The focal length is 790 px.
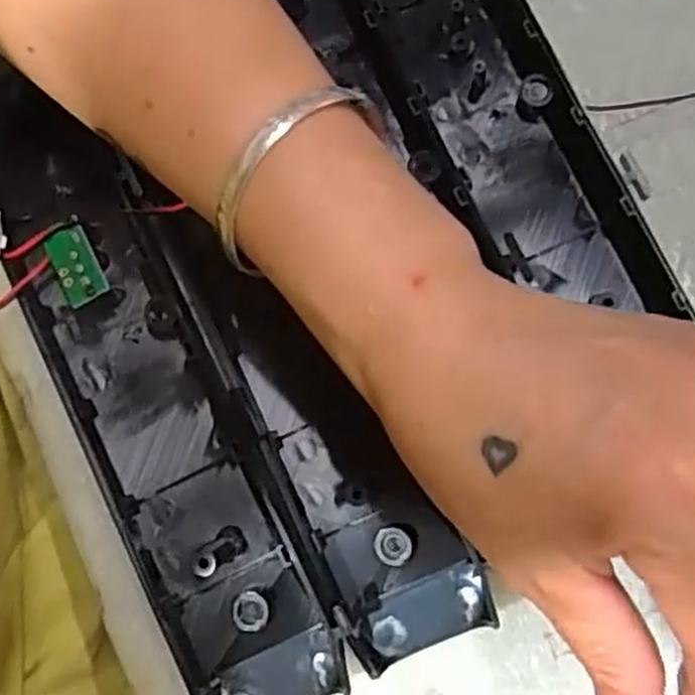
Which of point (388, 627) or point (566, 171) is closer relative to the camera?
point (388, 627)

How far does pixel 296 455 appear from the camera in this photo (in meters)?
0.284

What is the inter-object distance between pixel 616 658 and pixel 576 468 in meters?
0.055

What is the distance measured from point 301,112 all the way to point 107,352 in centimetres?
13.3

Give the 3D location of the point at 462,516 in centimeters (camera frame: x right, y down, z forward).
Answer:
(2.6, 3.9, 18.5)

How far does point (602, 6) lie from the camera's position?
30.9 centimetres

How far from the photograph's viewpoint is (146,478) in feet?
0.915

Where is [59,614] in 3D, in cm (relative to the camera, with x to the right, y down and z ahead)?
(-11.8, 10.9, 32.6)

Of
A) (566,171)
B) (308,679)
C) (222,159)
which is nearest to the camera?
(222,159)

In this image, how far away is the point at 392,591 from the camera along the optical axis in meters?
0.274

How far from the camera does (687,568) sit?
15.1 cm

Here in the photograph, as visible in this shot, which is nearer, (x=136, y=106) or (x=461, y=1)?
(x=136, y=106)

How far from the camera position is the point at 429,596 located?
274 millimetres

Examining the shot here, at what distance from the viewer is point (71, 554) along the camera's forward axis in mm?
332

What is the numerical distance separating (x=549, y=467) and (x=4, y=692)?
223mm

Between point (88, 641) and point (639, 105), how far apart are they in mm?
307

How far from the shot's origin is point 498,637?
28.1 centimetres

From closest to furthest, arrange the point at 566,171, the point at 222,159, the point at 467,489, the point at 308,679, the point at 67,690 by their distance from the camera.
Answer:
the point at 467,489
the point at 222,159
the point at 308,679
the point at 566,171
the point at 67,690

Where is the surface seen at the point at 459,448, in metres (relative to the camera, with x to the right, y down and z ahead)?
(0.025, 0.022, 0.176)

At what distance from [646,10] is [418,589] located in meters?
0.234

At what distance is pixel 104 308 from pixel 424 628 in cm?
15.9

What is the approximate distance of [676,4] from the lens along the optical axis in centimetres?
30.5

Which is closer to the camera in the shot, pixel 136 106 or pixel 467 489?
pixel 467 489
